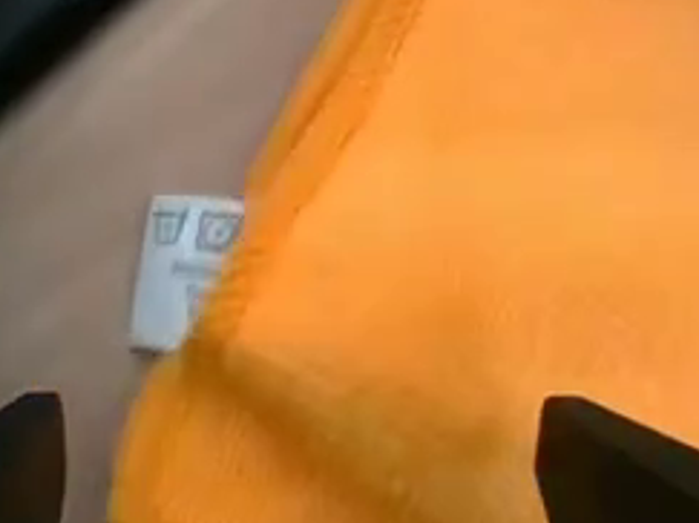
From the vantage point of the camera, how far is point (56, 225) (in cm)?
12.3

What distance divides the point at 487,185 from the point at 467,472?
4.1cm

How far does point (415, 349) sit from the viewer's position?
0.13m

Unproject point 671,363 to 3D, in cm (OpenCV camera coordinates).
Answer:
(4.5, 1.5, 13.9)

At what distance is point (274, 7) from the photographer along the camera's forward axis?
0.461 ft

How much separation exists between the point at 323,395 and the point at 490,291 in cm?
2.9

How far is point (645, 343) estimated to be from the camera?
13.9 centimetres

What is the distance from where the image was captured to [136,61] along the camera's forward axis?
132 millimetres

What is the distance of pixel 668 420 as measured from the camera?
0.450 feet

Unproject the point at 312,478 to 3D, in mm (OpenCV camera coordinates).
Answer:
(-5, 28, 121)

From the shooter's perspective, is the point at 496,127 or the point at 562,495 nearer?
the point at 562,495

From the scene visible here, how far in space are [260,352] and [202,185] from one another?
0.03 meters

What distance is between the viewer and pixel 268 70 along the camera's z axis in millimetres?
138

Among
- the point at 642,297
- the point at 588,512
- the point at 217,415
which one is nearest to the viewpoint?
the point at 588,512

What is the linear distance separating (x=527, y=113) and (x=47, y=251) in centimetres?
7.2

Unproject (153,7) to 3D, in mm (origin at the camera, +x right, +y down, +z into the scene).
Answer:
(-29, -37, 136)

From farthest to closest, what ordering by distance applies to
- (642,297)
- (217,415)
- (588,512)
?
1. (642,297)
2. (217,415)
3. (588,512)

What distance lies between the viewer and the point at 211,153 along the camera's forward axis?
0.13m

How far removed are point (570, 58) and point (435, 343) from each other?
2.01 inches

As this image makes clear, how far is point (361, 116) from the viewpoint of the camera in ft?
0.44

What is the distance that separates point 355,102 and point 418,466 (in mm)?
51

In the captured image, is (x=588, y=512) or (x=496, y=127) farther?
(x=496, y=127)

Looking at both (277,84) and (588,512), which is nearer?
(588,512)
